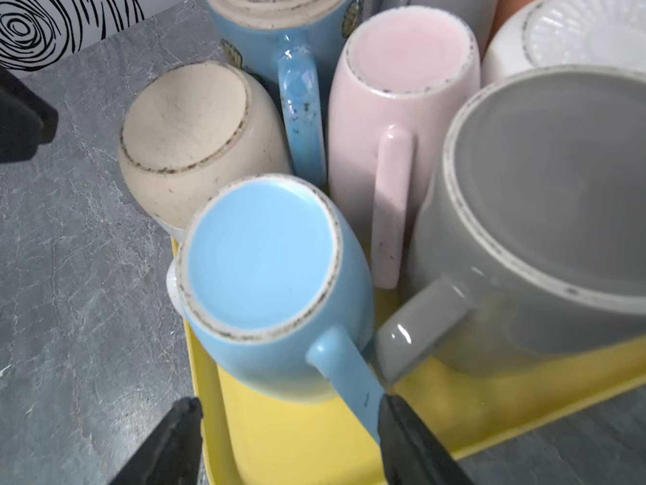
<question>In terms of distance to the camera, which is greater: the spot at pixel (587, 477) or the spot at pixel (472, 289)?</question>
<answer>The farther one is the spot at pixel (587, 477).</answer>
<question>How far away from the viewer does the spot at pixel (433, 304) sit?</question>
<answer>The spot at pixel (433, 304) sits about 113 mm away.</answer>
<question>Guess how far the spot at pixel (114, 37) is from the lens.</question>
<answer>The spot at pixel (114, 37) sits about 348 mm away.</answer>
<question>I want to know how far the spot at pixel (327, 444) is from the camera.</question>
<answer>Estimated at 173 mm.</answer>
